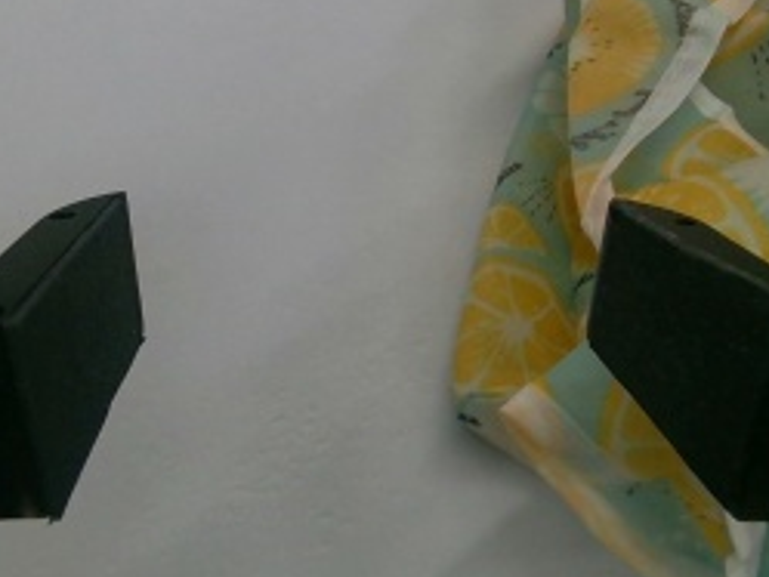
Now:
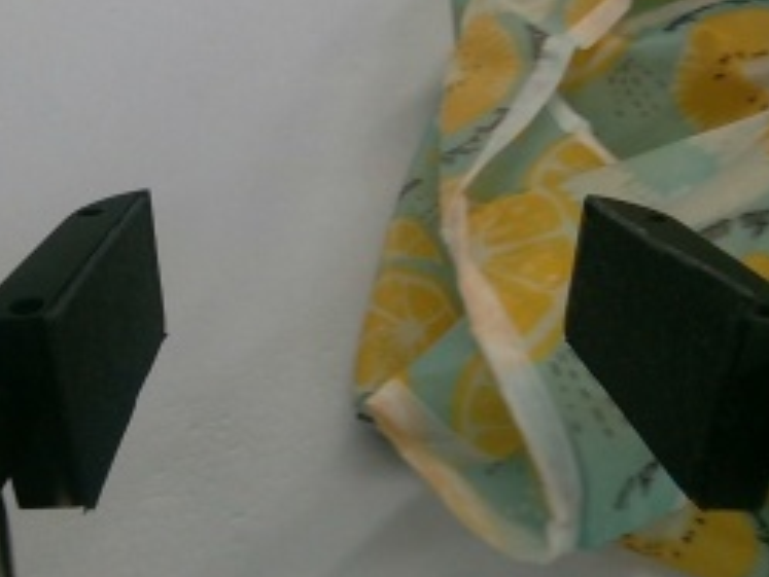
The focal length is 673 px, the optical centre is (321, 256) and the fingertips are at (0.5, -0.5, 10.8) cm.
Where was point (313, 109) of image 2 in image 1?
[402, 86]
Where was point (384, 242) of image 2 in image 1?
[482, 230]
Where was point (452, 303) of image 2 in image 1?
[558, 299]
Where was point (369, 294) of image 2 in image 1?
[467, 285]
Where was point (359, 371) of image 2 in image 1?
[458, 368]
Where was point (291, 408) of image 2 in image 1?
[382, 403]
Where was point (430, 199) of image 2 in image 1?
[535, 185]
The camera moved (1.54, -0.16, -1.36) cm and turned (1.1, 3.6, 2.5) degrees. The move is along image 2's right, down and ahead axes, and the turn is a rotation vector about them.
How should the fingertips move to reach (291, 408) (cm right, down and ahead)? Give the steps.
Same point in image 1: (382, 403)
Lens distortion: small
Corrected for the turn = (382, 403) rotated by (-1.1, -3.6, -2.5) degrees = (346, 414)
Disparity in x = 346 - 291 = 55 px
Pixels from centre = 346 - 321 = 25 px
Depth = (focal length * move right - pixels from centre * move ahead) / disparity = (673 * 1.54 - 25 * (-1.36)) / 55 = (1036.42 - (-34)) / 55 = 1070.42 / 55 = 19.5 cm
Right of the camera = (x - centre x) * depth / focal length = (291 - 321) * 19.5 / 673 = -0.9 cm
Down from the camera = (y - centre y) * depth / focal length = (408 - 256) * 19.5 / 673 = 4.4 cm
Offset = (right, down, depth) - fingertips = (-0.9, 4.4, 19.5) - (0.5, -0.5, 10.8) = (-1.4, 4.9, 8.7) cm
Is that point where the fingertips would close? no
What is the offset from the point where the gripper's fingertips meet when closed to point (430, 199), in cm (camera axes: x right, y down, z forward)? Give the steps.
Same point in image 1: (535, 185)
Lens distortion: small
Corrected for the turn = (535, 185) rotated by (-1.1, -3.6, -2.5) degrees = (486, 191)
Disparity in x = 486 - 430 = 56 px
Pixels from centre = 486 - 321 = 165 px
Depth = (focal length * move right - pixels from centre * move ahead) / disparity = (673 * 1.54 - 165 * (-1.36)) / 56 = (1036.42 - (-224.4)) / 56 = 1260.82 / 56 = 22.5 cm
Right of the camera = (x - centre x) * depth / focal length = (430 - 321) * 22.5 / 673 = 3.6 cm
Down from the camera = (y - centre y) * depth / focal length = (199 - 256) * 22.5 / 673 = -1.9 cm
Offset = (right, down, depth) - fingertips = (3.6, -1.9, 22.5) - (0.5, -0.5, 10.8) = (3.1, -1.4, 11.7) cm
Is that point where the fingertips would close? no
